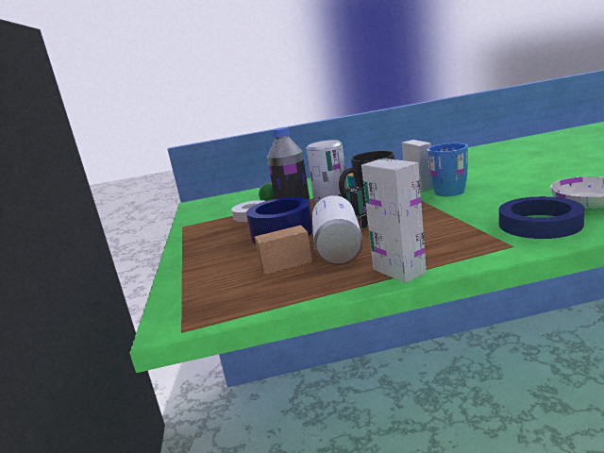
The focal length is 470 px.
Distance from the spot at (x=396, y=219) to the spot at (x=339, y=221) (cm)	10
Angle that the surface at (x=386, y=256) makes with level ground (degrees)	90
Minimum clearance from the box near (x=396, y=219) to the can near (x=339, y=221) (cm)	3
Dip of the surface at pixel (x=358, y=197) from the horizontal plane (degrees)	89
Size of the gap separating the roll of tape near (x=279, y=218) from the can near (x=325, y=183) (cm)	5
